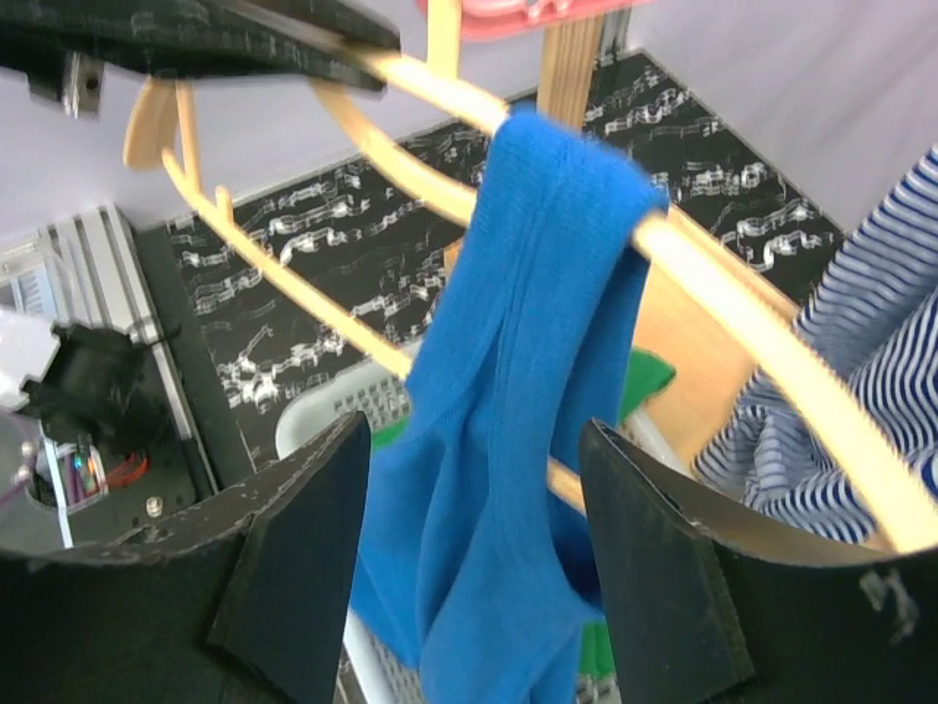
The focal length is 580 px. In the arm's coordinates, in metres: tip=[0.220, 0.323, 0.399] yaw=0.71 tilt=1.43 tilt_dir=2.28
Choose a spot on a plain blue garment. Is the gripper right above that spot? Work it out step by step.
Plain blue garment: at (477, 585)
Spot straight below the gripper: (472, 536)
Offset right in the image ≈ 0.001 m
Offset up in the image ≈ -0.014 m
Image right, in the arm's axes = (cos(yaw), sin(yaw)) = (cos(0.71), sin(0.71)) = (0.758, 0.652)
Image up, in the arm's axes = (-sin(yaw), cos(yaw)) = (-0.652, 0.758)
Move = offset right × image right + offset up × image up = 0.001 × (0.758, 0.652) + (-0.014) × (-0.652, 0.758) = (0.010, -0.010) m
Target = tip + move = (0.220, 0.323) + (0.010, -0.010) = (0.230, 0.313) m
Distance to move = √(0.010² + (-0.010)²) = 0.014 m
Lined up (within 0.02 m)? 0.014 < 0.02, so yes
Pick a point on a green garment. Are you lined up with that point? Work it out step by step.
Green garment: at (650, 373)
Spot straight below the gripper: (472, 536)
Offset right in the image ≈ 0.138 m
Offset up in the image ≈ 0.164 m
Image right, in the arm's axes = (cos(yaw), sin(yaw)) = (cos(0.71), sin(0.71)) = (0.758, 0.652)
Image up, in the arm's axes = (-sin(yaw), cos(yaw)) = (-0.652, 0.758)
Move = offset right × image right + offset up × image up = 0.138 × (0.758, 0.652) + 0.164 × (-0.652, 0.758) = (-0.002, 0.214) m
Target = tip + move = (0.220, 0.323) + (-0.002, 0.214) = (0.218, 0.537) m
Distance to move = √((-0.002)² + 0.214²) = 0.214 m
Lined up (within 0.02 m)? 0.214 ≥ 0.02, so no
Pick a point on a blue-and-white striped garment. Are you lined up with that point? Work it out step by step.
Blue-and-white striped garment: at (868, 319)
Spot straight below the gripper: (472, 536)
Offset right in the image ≈ 0.290 m
Offset up in the image ≈ 0.179 m
Image right, in the arm's axes = (cos(yaw), sin(yaw)) = (cos(0.71), sin(0.71)) = (0.758, 0.652)
Image up, in the arm's axes = (-sin(yaw), cos(yaw)) = (-0.652, 0.758)
Move = offset right × image right + offset up × image up = 0.290 × (0.758, 0.652) + 0.179 × (-0.652, 0.758) = (0.103, 0.325) m
Target = tip + move = (0.220, 0.323) + (0.103, 0.325) = (0.323, 0.648) m
Distance to move = √(0.103² + 0.325²) = 0.341 m
Lined up (within 0.02 m)? 0.341 ≥ 0.02, so no
